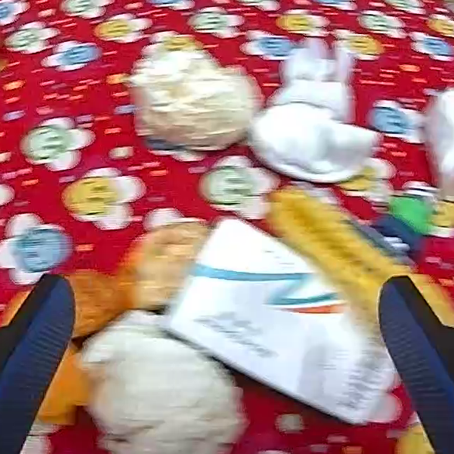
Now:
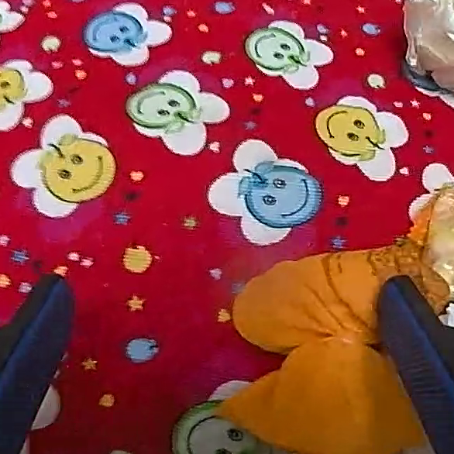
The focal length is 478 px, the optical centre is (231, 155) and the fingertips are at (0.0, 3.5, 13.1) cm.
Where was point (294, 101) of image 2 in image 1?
[54, 181]
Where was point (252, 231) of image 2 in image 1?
[20, 276]
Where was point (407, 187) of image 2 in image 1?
[135, 230]
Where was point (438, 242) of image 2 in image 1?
[145, 267]
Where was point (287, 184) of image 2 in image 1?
[45, 241]
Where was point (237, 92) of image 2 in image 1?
[15, 181]
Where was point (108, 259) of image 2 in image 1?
out of view
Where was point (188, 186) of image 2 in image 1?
out of view
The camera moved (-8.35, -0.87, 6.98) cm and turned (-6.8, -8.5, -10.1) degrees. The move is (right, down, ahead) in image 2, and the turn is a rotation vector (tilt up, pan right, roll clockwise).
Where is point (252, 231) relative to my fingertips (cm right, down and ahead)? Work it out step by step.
Match in image 1: (20, 276)
Lens distortion: too large to triangulate
Depth: about 15.9 cm
Right of the camera = (x - centre x) * depth / focal length = (252 - 231) * 15.9 / 478 = 0.7 cm
Down from the camera = (y - centre y) * depth / focal length = (231 - 155) * 15.9 / 478 = 2.5 cm
From the fingertips = (right, down, depth) - fingertips = (0.7, 2.5, 15.9) - (0.0, 3.5, 13.1) = (0.7, -1.0, 2.8) cm
Between the fingers? no
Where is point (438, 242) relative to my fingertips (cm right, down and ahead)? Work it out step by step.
Match in image 1: (145, 267)
Lens distortion: too large to triangulate
Depth: about 13.7 cm
Right of the camera: about 6.5 cm
Down from the camera: about 2.7 cm
From the fingertips = (right, down, depth) - fingertips = (6.5, 2.7, 13.7) - (0.0, 3.5, 13.1) = (6.5, -0.8, 0.6) cm
Between the fingers? no
